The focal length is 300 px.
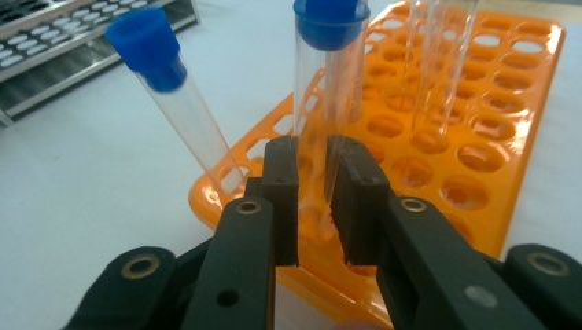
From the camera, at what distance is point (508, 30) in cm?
20.5

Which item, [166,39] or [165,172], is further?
[165,172]

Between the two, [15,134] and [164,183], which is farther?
[15,134]

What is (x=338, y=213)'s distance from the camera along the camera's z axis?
0.087 meters

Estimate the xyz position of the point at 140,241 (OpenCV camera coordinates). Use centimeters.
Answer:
(-9.1, 4.6, 18.1)

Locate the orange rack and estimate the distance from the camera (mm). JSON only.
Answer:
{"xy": [493, 129], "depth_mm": 146}

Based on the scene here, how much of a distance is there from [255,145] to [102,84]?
0.808ft

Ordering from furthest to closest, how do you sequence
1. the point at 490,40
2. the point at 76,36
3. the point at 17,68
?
the point at 76,36, the point at 17,68, the point at 490,40

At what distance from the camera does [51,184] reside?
22.1 cm

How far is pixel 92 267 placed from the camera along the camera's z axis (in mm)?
172

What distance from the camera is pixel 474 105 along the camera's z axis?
0.515 feet

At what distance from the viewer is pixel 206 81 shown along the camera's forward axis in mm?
294

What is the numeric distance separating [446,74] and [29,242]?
0.253 m

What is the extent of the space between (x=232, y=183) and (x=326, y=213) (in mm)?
55

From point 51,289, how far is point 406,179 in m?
0.199

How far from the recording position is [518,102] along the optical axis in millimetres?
155

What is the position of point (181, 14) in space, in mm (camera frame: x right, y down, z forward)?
(-137, -189, 373)

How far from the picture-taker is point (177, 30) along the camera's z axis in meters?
0.377

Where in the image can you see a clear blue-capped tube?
[327, 103]
